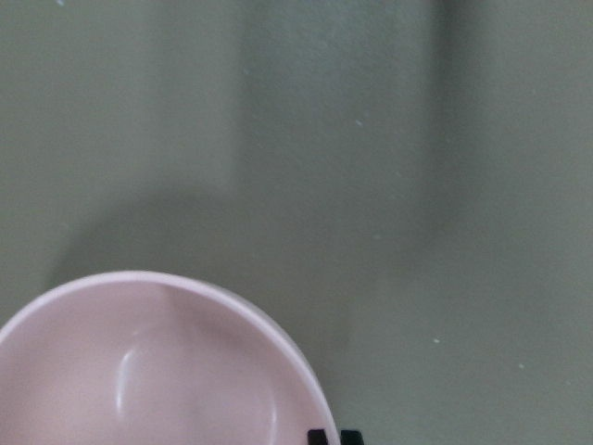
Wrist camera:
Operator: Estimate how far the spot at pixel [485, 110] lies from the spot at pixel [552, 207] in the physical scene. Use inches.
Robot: about 2.0 inches
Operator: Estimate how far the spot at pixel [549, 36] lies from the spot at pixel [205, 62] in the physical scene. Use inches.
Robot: about 5.9 inches
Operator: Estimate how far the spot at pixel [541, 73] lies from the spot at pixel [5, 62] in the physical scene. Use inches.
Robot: about 9.4 inches
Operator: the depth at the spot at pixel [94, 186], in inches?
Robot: about 7.7 inches
